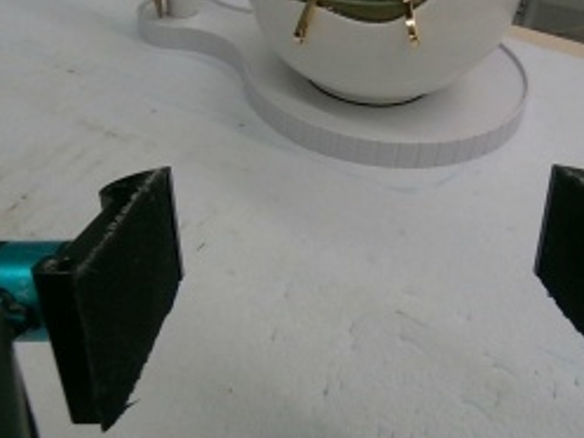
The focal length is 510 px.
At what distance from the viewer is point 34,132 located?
0.865ft

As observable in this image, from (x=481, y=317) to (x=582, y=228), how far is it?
0.10 m

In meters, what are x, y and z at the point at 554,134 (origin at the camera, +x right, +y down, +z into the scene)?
(0.146, -0.047, 0.275)

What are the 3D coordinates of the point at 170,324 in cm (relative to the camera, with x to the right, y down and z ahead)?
(-4.3, 3.7, 18.1)

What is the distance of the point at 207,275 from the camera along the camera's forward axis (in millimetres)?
198

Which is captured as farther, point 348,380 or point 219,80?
point 219,80

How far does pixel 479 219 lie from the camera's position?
0.22 meters

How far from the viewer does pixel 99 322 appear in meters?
0.08

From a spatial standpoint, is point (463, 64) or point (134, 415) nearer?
point (134, 415)

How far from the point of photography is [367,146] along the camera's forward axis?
0.805ft

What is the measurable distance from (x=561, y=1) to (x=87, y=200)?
2.26 meters

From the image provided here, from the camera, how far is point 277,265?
0.20 metres

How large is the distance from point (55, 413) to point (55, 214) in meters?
0.09

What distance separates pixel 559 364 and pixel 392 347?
0.190 feet

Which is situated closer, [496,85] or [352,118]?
[352,118]

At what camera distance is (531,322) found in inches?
7.22

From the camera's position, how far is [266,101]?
0.879 ft

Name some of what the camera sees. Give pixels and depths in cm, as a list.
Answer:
- bowl (385, 26): 20.8 cm
